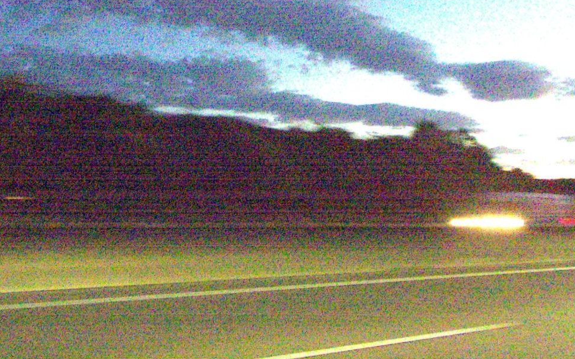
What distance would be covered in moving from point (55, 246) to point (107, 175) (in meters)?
28.4

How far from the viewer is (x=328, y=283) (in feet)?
36.3

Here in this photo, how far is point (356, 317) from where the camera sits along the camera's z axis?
7.86 metres

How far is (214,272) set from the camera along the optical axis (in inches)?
425

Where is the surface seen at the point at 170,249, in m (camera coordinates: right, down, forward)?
(-2.11, 1.20, 10.40)

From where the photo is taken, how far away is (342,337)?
6604 mm

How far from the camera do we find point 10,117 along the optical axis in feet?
108

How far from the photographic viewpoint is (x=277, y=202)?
43.7m

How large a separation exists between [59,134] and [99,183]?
161 inches

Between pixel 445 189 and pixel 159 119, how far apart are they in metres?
26.9

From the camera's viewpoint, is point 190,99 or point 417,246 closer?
point 417,246

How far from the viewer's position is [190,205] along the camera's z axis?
3780 centimetres

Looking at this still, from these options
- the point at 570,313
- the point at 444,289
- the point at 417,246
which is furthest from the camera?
the point at 417,246

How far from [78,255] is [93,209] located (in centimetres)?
2521

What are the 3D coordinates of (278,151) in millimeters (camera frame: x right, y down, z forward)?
(-785, -2008, 44362)

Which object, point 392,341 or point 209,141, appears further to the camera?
point 209,141

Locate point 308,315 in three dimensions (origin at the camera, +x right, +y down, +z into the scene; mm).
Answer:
(257, 1723, 7843)

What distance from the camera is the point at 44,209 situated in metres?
31.3

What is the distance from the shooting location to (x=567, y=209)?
3618cm

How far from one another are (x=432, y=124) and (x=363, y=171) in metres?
27.6

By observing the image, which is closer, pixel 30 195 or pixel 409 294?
pixel 409 294

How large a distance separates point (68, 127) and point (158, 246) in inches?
1179

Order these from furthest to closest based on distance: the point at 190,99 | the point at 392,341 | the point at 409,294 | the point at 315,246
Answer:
the point at 190,99, the point at 315,246, the point at 409,294, the point at 392,341
